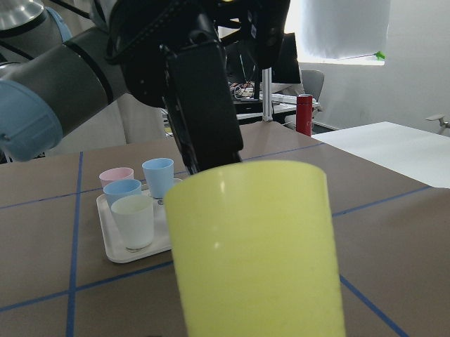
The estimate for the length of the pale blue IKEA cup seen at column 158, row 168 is 4in.
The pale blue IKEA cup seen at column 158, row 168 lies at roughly 30in from the camera.
